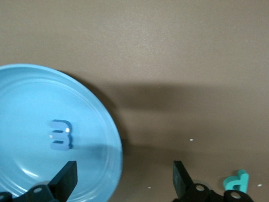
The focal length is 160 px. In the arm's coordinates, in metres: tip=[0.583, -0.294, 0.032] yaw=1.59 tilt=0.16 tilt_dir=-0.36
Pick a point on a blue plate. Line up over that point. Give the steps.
Blue plate: at (25, 104)
Going straight down, the gripper lands at: (129, 145)
Offset right in the image ≈ -0.122 m
Offset up in the image ≈ 0.054 m
Image right, in the arm's axes = (cos(yaw), sin(yaw)) = (cos(1.59), sin(1.59)) = (-0.019, 1.000)
Image up, in the arm's axes = (-sin(yaw), cos(yaw)) = (-1.000, -0.019)
Move = offset right × image right + offset up × image up = -0.122 × (-0.019, 1.000) + 0.054 × (-1.000, -0.019) = (-0.052, -0.123) m
Goal = tip + move = (0.583, -0.294) + (-0.052, -0.123) = (0.531, -0.417) m
Length of the move = √((-0.052)² + (-0.123)²) = 0.134 m
Lined up already (within 0.02 m)? 0.134 ≥ 0.02, so no
